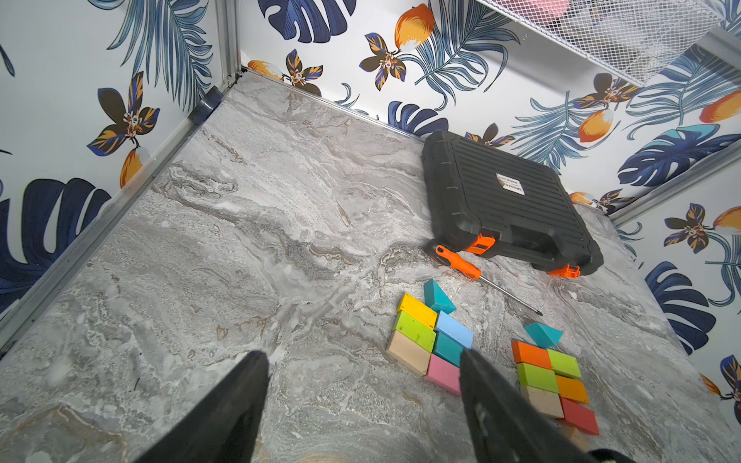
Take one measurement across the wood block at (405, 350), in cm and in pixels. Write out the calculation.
True span ≈ 6.3 cm
Endpoints: (390, 339), (427, 366)
Span in the image = √((427 − 390)² + (366 − 339)²) = 46 px
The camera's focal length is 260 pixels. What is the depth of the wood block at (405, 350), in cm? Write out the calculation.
Depth = focal length × true span ÷ span in the image = 260 × 6.3 ÷ 46 = 35.6 cm
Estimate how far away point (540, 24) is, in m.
0.40
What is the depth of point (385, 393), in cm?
33.7
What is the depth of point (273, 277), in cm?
37.0
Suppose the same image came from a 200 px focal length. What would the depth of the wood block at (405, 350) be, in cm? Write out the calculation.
Depth = focal length × true span ÷ span in the image = 200 × 6.3 ÷ 46 = 27.4 cm
